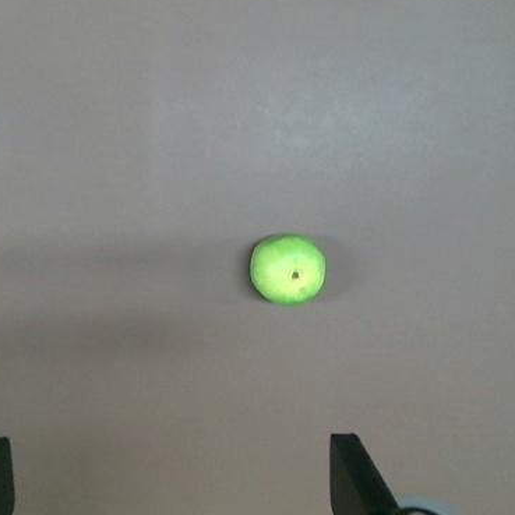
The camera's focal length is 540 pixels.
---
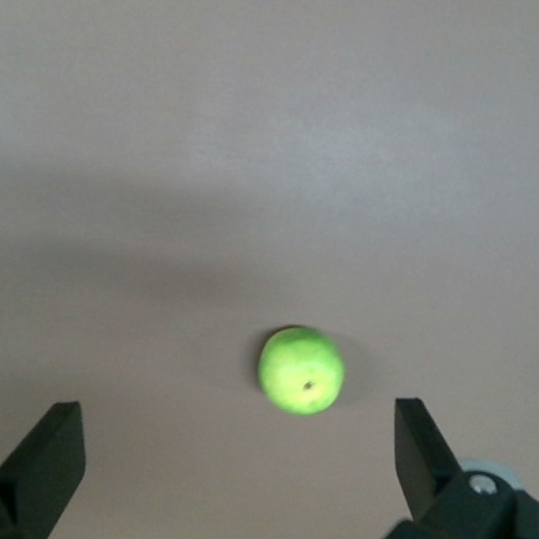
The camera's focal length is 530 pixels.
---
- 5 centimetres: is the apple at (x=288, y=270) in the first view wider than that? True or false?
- true
